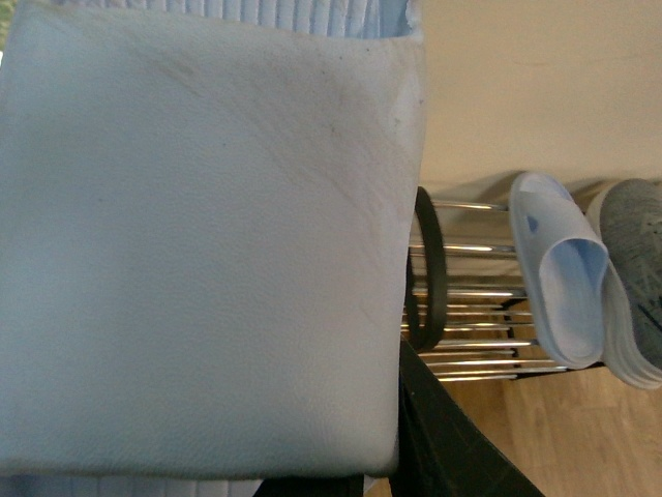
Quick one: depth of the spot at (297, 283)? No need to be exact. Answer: Depth: 6 centimetres.
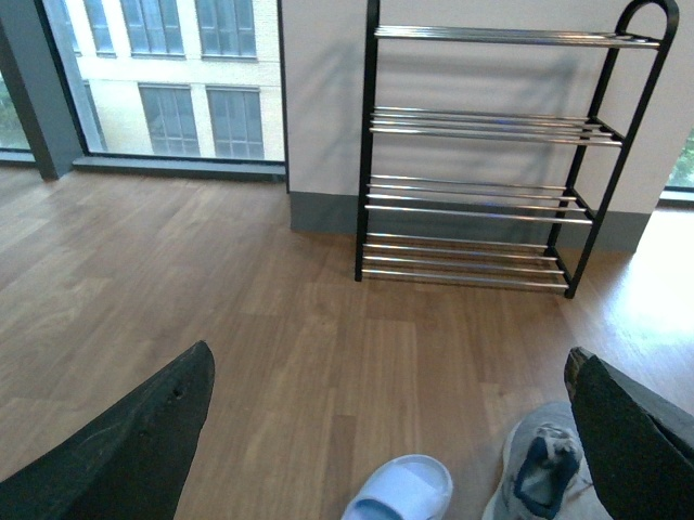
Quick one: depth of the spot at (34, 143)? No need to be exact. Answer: Depth: 151 centimetres.
